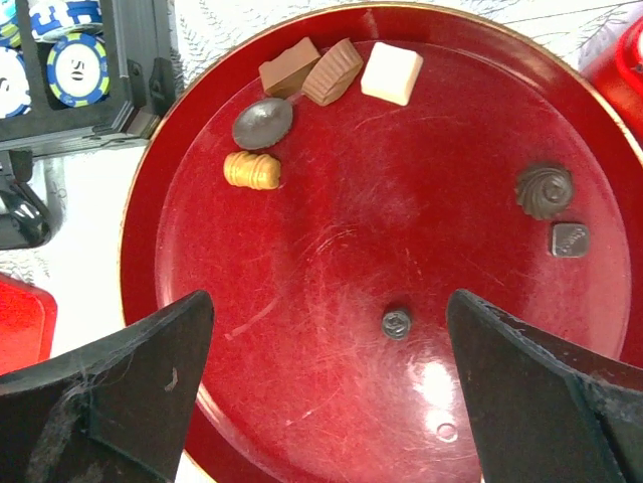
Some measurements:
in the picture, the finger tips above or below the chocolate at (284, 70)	Below.
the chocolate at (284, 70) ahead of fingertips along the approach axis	5.6in.
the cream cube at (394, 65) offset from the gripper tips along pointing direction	5.4in.
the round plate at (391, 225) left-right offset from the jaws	1.4in right.
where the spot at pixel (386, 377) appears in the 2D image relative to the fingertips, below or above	Below.
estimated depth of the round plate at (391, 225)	9.9in.
